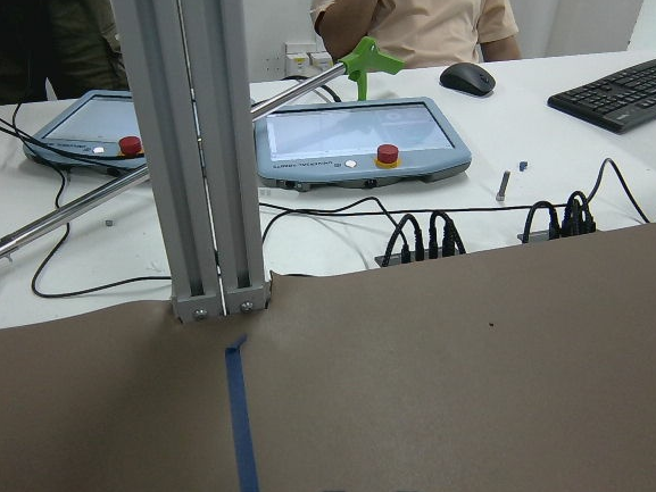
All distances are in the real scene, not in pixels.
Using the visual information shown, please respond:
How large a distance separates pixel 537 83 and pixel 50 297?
927 millimetres

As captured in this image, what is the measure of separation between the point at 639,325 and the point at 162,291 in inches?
17.47

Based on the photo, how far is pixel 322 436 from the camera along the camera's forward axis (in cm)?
31.2

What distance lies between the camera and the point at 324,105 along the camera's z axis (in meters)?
0.855

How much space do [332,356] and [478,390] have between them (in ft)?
0.318

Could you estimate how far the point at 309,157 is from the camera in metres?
0.724

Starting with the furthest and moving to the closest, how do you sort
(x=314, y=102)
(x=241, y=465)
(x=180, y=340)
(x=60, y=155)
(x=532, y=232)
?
(x=314, y=102), (x=60, y=155), (x=532, y=232), (x=180, y=340), (x=241, y=465)

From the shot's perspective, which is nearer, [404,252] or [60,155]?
[404,252]

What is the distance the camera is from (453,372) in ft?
1.151

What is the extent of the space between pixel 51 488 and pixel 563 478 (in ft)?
0.922

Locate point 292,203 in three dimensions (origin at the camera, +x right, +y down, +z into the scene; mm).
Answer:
(-46, -56, 692)

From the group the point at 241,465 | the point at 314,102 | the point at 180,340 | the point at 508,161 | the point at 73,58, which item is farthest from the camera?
the point at 73,58

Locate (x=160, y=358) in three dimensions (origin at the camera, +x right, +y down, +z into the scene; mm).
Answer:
(-112, 76, 354)

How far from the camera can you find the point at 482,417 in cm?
32.4

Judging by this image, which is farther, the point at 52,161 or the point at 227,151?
the point at 52,161

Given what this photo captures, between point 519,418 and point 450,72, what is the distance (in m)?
0.809

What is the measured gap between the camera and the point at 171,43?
26.3 cm

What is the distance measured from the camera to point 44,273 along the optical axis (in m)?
0.580

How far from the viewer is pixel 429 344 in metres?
0.369

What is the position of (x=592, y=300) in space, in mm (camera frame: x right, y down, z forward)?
(204, 42, 406)

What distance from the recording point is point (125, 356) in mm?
356

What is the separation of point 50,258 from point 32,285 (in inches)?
1.85
